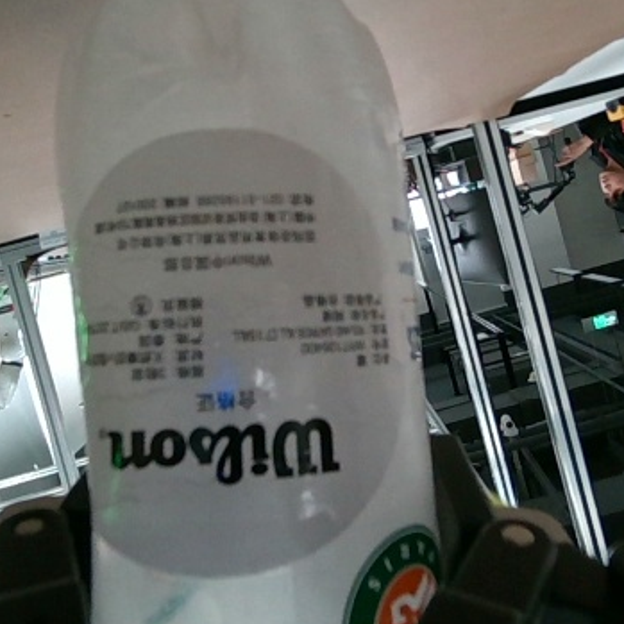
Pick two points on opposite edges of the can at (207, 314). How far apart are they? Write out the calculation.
Physical size ≈ 5.9 cm
Opposite edges: (78, 324), (413, 299)
Size in the image = √((413 - 78)² + (324 - 299)²) = 336 px
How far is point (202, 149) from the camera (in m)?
0.114
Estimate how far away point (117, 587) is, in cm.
10.7
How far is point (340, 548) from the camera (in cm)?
10.8
